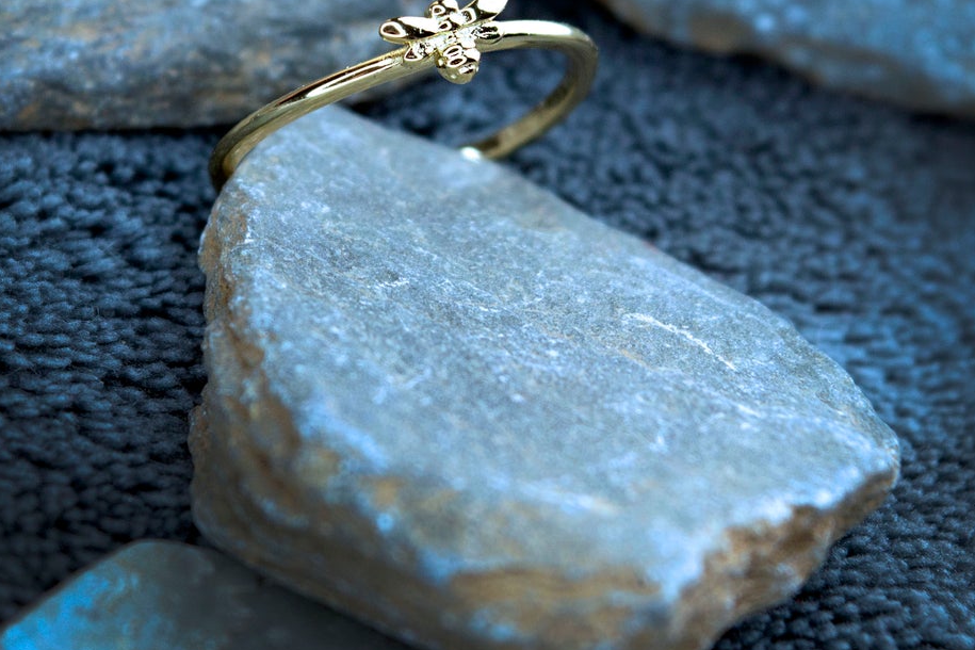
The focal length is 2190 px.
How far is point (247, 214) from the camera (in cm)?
10.2
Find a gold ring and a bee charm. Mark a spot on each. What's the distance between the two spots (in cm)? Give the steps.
Gold ring: pixel (445, 60), depth ≈ 10.8 cm
Bee charm: pixel (450, 35), depth ≈ 10.8 cm
Gap in the image plane ≈ 0.1 cm
Depth gap = 10.8 − 10.8 = 0.0 cm
Distance = √(gap in the image plane² + depth gap²) = √(0.1² + 0.0²) = 0.1 cm
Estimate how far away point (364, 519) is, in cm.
8.8
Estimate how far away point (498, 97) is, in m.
0.125
